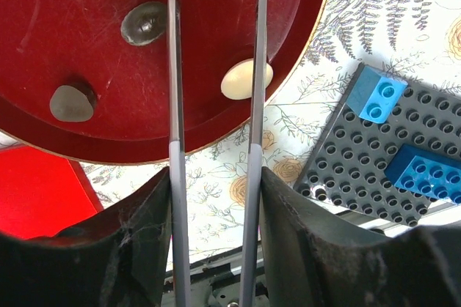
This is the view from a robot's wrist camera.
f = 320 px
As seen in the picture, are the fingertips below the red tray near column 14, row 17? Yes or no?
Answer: Yes
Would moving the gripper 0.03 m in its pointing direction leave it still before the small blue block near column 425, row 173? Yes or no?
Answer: Yes
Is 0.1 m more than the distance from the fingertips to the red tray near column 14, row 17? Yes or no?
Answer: No
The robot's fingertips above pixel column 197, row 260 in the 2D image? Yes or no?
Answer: Yes
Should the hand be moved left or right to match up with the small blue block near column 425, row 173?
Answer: Right
